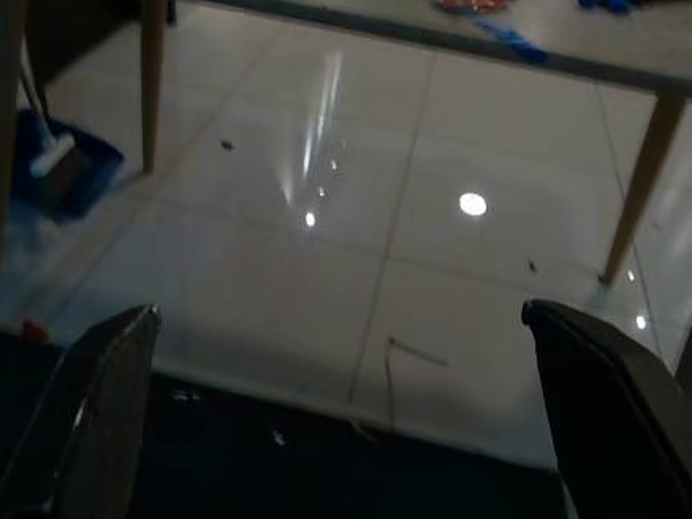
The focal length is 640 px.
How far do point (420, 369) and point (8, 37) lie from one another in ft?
2.622

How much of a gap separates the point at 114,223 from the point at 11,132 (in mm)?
481

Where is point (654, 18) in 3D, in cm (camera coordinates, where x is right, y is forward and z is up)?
(29.1, 63.1, 22.9)

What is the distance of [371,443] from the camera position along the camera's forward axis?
1.006m

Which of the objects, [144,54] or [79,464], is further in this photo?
[144,54]

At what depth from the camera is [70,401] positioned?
0.079 m

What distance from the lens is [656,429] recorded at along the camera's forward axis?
3.11 inches

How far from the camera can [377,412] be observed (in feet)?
3.455

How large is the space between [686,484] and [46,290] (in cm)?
121.7

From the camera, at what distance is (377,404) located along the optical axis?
1.063 metres

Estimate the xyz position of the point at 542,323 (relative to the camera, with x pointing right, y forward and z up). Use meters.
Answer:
(0.032, 0.111, -0.010)

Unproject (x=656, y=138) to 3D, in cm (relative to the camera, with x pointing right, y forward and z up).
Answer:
(50.3, 109.3, 19.9)

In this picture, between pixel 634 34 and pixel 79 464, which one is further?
pixel 634 34

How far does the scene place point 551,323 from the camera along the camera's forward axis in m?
0.107

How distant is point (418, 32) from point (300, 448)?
2.130 ft

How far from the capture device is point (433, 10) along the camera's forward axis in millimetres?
587

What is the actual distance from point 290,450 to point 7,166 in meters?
0.572

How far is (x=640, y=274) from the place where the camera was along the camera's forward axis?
4.575 ft

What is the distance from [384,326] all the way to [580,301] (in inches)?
16.03

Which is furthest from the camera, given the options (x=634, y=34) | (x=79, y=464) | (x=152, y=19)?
(x=152, y=19)

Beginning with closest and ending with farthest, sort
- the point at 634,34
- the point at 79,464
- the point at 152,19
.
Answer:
the point at 79,464
the point at 634,34
the point at 152,19

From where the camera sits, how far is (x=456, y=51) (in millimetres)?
573
